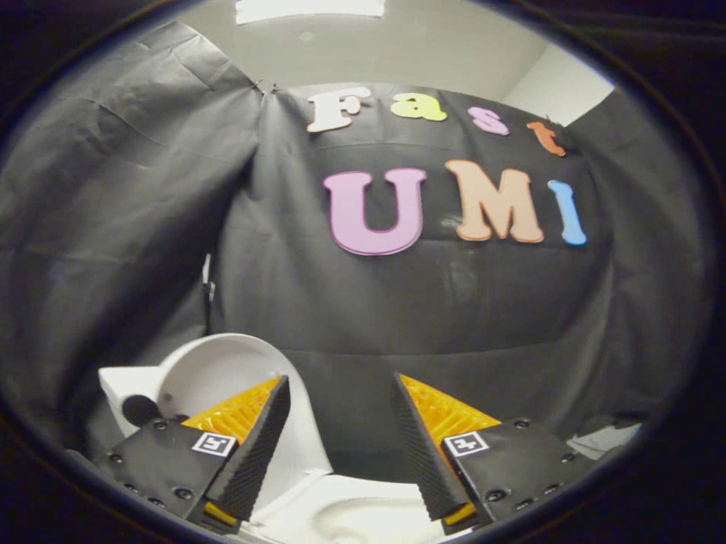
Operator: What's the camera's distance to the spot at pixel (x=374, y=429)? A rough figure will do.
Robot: about 57cm
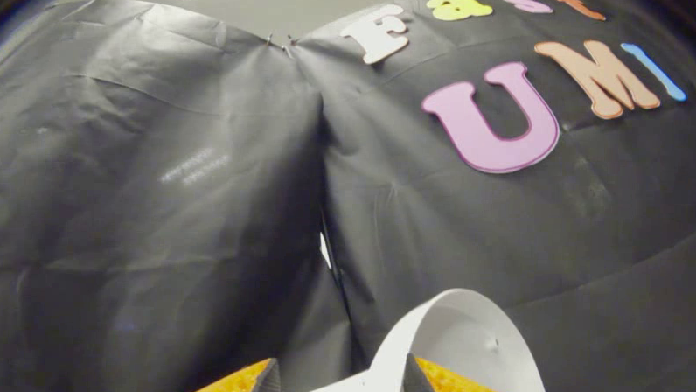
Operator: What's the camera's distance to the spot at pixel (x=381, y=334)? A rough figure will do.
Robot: about 52cm
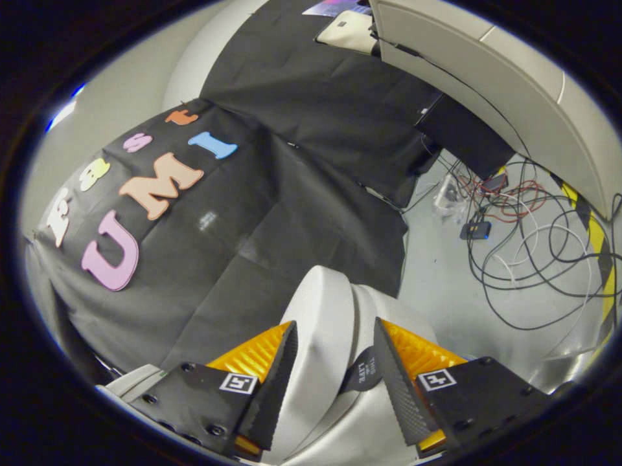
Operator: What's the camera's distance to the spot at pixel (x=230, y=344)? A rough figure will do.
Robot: about 59cm
